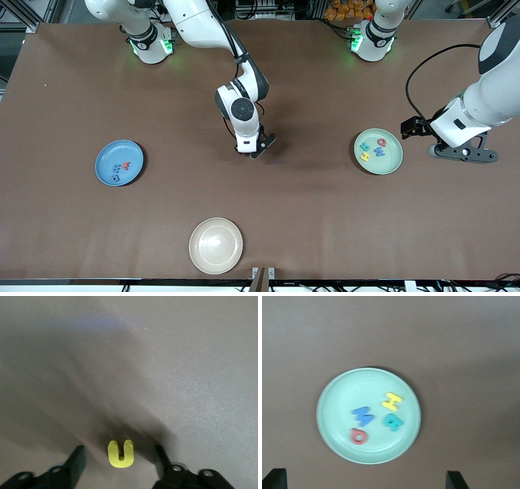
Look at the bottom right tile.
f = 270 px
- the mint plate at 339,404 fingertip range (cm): 39.0
